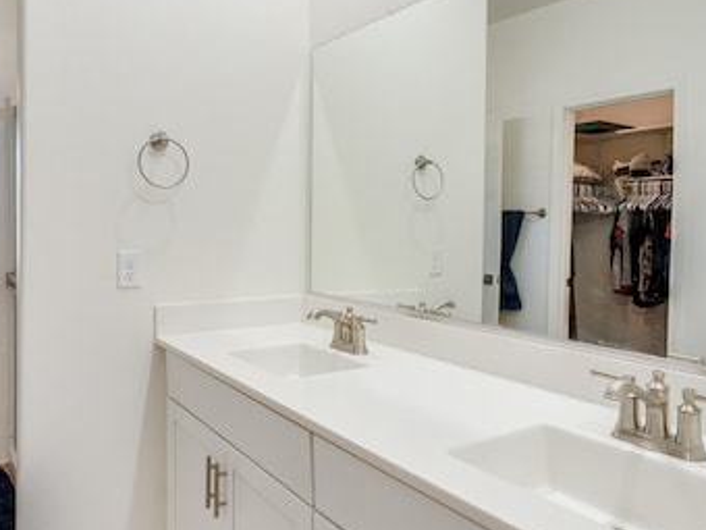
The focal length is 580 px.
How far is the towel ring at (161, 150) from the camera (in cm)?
188.9
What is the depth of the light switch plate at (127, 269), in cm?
184.0
